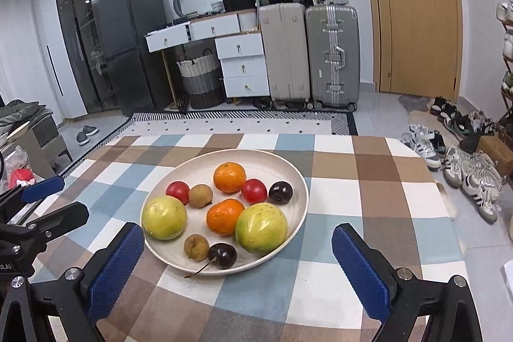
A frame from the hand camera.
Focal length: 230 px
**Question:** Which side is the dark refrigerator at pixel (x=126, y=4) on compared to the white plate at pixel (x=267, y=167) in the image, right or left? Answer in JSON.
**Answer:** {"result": "left"}

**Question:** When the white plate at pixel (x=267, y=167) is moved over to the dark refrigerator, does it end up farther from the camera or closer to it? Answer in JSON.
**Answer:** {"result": "farther"}

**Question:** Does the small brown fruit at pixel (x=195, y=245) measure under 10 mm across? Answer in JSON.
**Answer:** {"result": false}

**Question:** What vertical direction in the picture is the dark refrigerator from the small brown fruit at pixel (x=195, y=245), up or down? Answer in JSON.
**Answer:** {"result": "up"}

